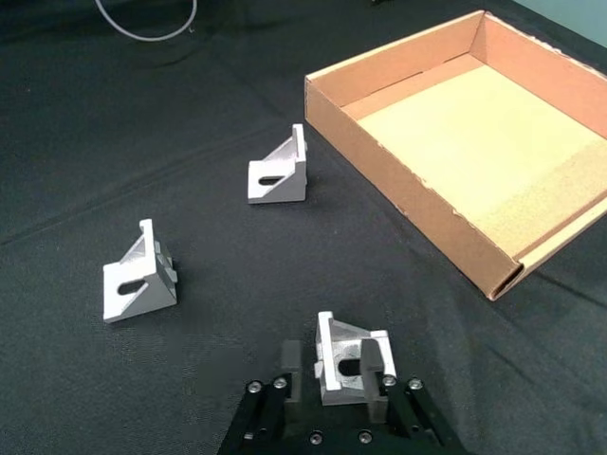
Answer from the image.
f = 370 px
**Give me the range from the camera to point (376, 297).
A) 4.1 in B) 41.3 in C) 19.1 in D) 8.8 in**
D) 8.8 in

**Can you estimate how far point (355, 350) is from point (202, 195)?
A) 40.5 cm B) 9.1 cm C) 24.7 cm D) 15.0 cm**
D) 15.0 cm

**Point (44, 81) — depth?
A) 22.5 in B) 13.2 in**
B) 13.2 in

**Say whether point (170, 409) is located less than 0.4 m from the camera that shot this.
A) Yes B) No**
A) Yes

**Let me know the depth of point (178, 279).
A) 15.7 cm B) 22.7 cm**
B) 22.7 cm

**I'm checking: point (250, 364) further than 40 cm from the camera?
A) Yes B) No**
B) No

